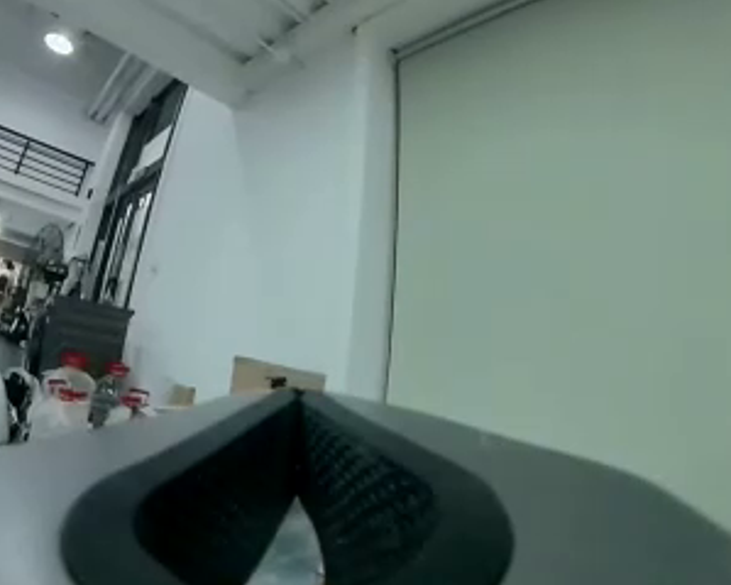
How much larger is the depth of pixel x=45, y=74 than that of pixel x=111, y=405? (Unit: feet)
8.4 feet

Please verify whether the lens is less than 10 feet from pixel x=255, y=167.
yes

Can you tell if pixel x=218, y=370 is more than 13 feet away from the camera?
no

need distance pixel x=394, y=162 to pixel x=96, y=1
(Unit: feet)
6.3 feet

Depth estimate for pixel x=96, y=1, please. (Unit: feet)
4.2 feet

